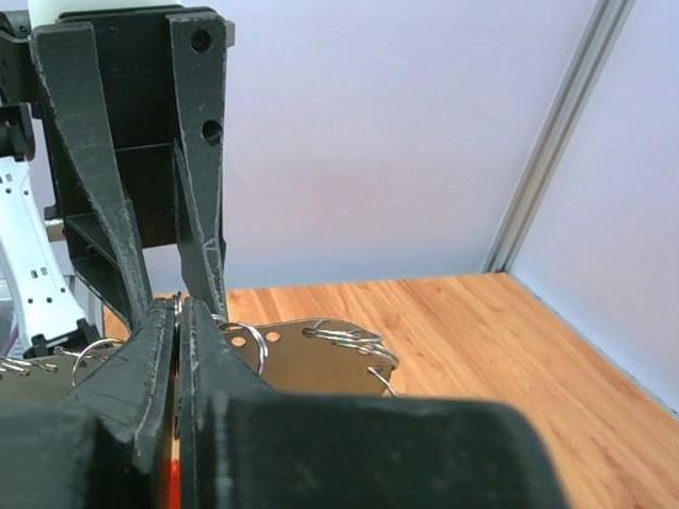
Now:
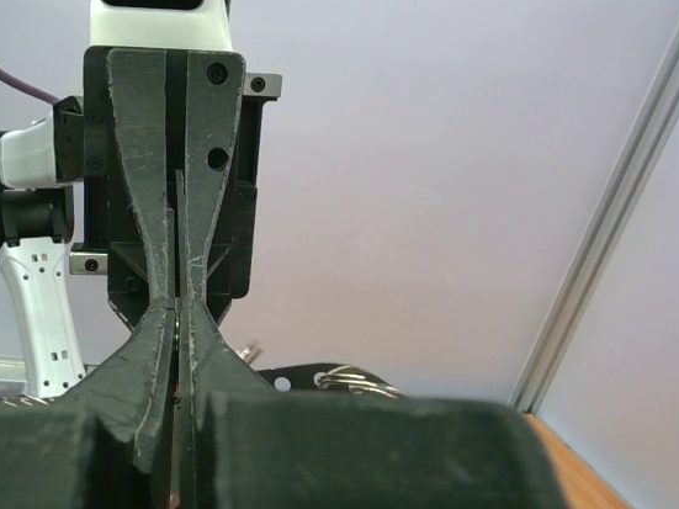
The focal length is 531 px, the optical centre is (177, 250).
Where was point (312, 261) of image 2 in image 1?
[285, 148]
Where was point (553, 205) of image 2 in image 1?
[527, 62]
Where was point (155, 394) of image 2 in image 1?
on the gripper
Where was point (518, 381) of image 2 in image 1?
[492, 243]
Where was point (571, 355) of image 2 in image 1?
[542, 213]
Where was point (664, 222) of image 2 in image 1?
[638, 68]
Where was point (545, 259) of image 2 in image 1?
[518, 120]
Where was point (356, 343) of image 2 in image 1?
[335, 224]
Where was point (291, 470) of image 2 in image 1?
on the gripper
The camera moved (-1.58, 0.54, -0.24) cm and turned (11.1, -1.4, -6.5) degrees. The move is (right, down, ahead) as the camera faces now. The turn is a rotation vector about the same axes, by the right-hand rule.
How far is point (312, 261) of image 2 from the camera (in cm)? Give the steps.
Same point in image 1: (285, 148)
Lens distortion: small
With the camera's turn undone = (285, 148) rotated by (-11.1, 1.4, 6.5) degrees = (302, 265)
Disparity in x = 302 - 312 = -10 px
Pixels from centre = 302 - 177 = 125 px
Depth = (focal length × move right - pixels from centre × move ahead) / disparity = (531 × (-1.58) - 125 × (-0.24)) / (-10) = (-838.98 - (-30)) / (-10) = -808.98 / (-10) = 80.9 cm
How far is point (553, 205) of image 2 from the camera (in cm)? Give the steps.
Same point in image 1: (527, 62)
Lens distortion: small
With the camera's turn undone = (527, 62) rotated by (-11.1, 1.4, 6.5) degrees = (544, 209)
Disparity in x = 544 - 553 = -9 px, too small to triangulate
Depth by eye ≈ 80.4 cm
